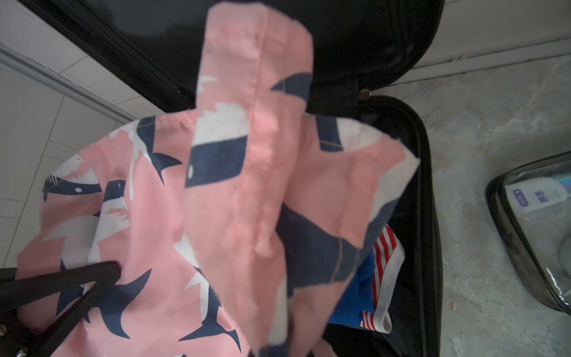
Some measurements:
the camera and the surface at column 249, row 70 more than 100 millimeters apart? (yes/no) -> no
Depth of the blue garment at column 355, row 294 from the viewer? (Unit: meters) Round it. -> 0.21 meters
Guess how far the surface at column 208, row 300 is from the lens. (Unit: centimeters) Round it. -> 16 centimeters
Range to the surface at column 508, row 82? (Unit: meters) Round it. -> 0.27 meters
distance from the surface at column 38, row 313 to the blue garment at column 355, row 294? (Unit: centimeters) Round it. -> 28 centimeters
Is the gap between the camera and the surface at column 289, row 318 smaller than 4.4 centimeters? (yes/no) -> no
